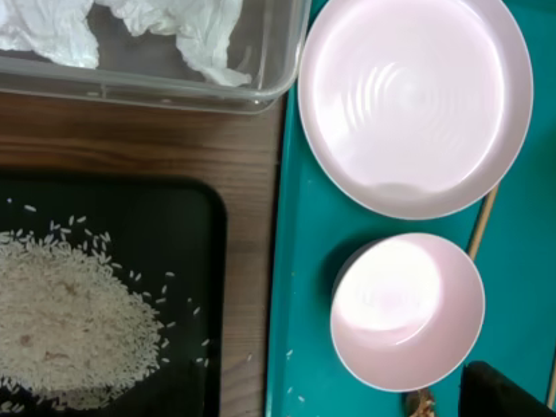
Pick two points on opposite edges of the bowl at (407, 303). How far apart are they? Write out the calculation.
Physical size ≈ 11.6 cm
Edges: (332, 312), (484, 312)
Apparent size = 484 − 332 = 152 px
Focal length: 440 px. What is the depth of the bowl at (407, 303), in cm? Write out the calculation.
Depth = focal length × physical size / apparent size = 440 × 11.6 / 152 = 33.6 cm
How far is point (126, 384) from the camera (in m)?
0.320
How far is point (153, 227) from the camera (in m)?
0.309
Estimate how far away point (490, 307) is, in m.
0.388
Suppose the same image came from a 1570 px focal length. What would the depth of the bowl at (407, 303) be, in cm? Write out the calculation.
Depth = focal length × physical size / apparent size = 1570 × 11.6 / 152 = 119.8 cm
